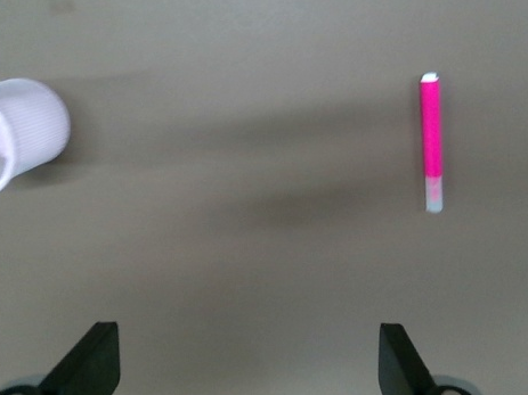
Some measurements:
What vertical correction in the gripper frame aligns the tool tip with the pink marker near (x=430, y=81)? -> up: 118 mm
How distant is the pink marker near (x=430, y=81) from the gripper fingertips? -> 305 mm
